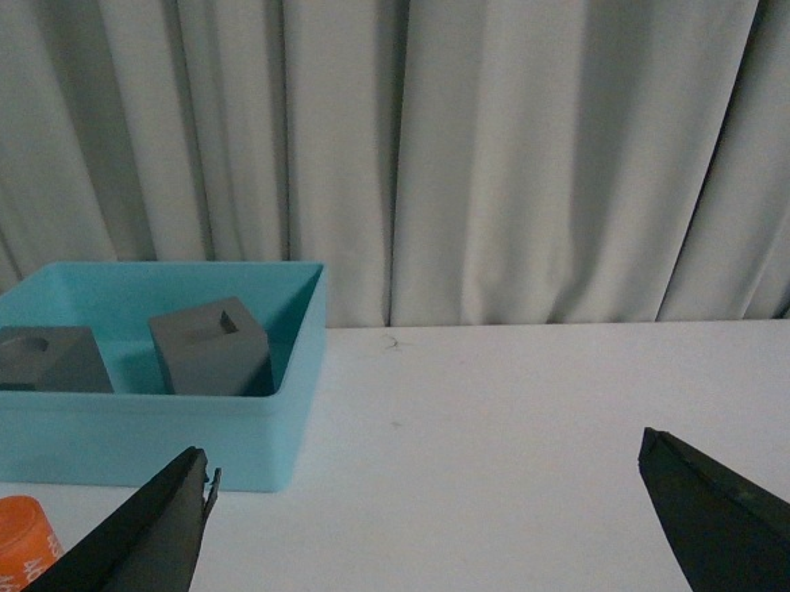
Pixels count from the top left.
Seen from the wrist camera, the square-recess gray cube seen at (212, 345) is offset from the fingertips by 0.138 metres to the left.
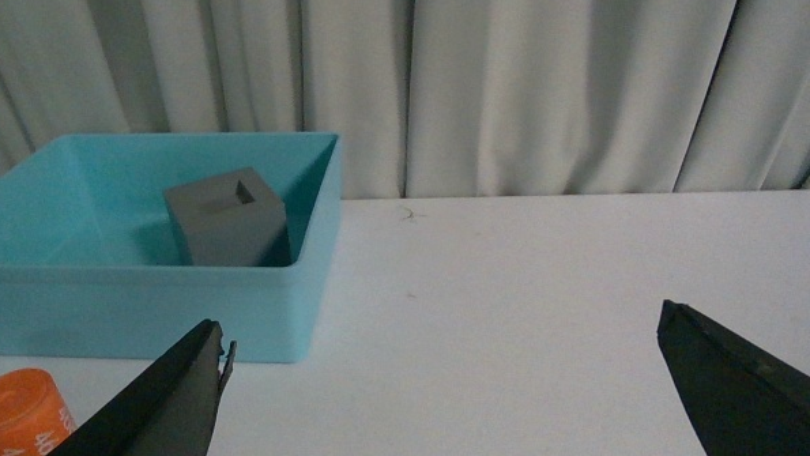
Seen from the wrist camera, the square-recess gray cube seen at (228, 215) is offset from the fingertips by 0.138 metres to the left.
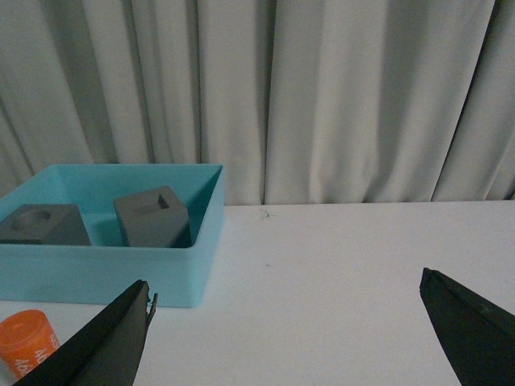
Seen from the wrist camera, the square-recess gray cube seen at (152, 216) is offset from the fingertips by 0.138 metres to the left.
